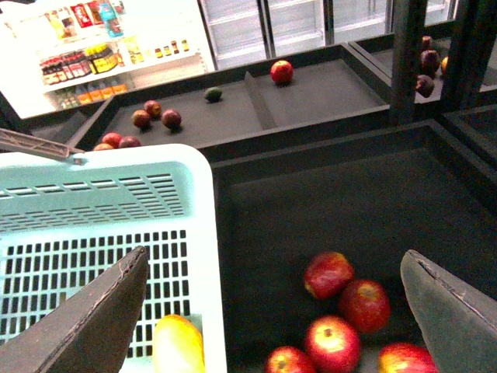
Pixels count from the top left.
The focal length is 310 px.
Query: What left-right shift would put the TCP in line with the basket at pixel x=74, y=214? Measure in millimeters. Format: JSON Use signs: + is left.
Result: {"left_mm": 242}
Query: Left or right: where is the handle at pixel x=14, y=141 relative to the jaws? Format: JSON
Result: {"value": "left"}
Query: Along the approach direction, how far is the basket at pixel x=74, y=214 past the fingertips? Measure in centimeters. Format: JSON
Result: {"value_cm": 26.5}
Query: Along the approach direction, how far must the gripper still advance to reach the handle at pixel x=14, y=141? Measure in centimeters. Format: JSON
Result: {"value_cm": 15.9}
